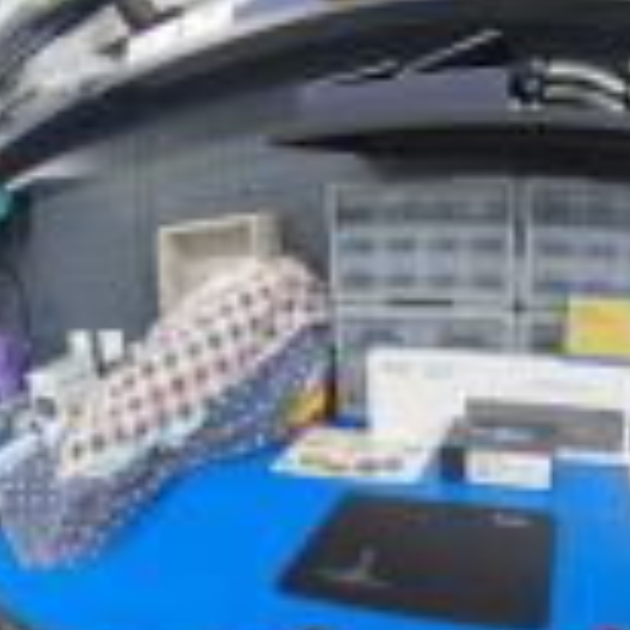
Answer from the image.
In this picture, how far from the camera is the surface at (565, 198) in centimetres? No need to be exact. Format: JSON
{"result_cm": 66}
How far from the camera would you say the surface at (370, 211) is in centimetres? No need to be exact. Format: JSON
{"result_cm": 80}
How far back from the lens is the surface at (516, 223) in centimetres? No need to be exact. Format: JSON
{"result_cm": 70}
Checking: how far is the surface at (315, 3) from my camera right now in centimetres? No need to be exact. Format: JSON
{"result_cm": 74}
What's the z-distance of the surface at (82, 290) from the camera in centimetres? No need to be exact. Format: JSON
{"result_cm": 140}
